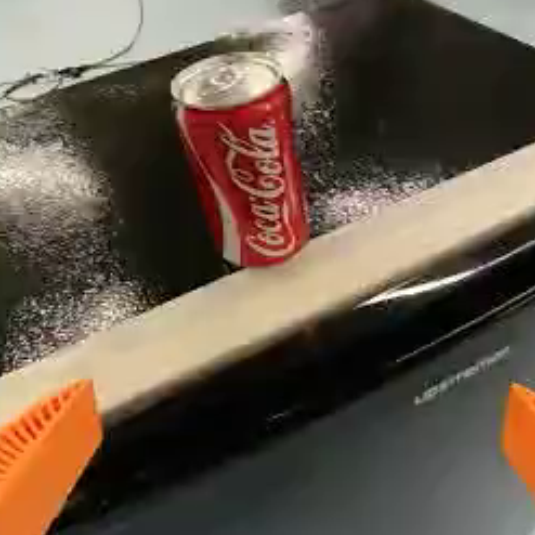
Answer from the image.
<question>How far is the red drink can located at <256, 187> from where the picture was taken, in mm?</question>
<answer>About 265 millimeters.</answer>
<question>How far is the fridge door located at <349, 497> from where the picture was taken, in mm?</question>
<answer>About 349 millimeters.</answer>
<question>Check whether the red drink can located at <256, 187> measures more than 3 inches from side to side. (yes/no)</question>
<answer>No.</answer>
